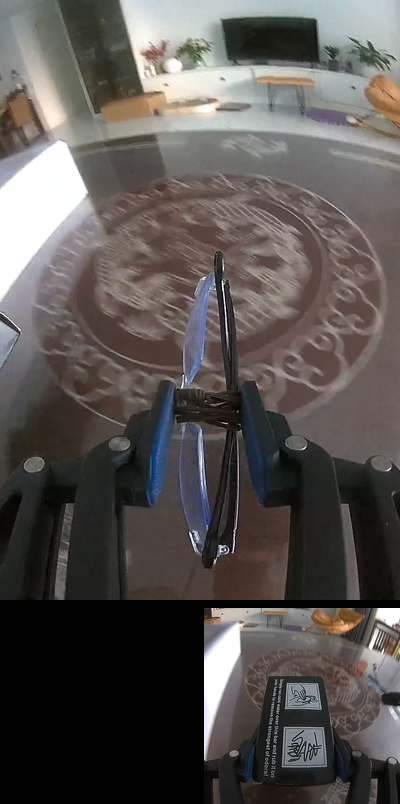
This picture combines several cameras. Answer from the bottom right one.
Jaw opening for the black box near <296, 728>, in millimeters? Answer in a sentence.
The real width of the black box near <296, 728> is roughly 56 millimeters.
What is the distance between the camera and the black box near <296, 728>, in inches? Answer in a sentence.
From where the picture was taken, the black box near <296, 728> is about 3.7 inches away.
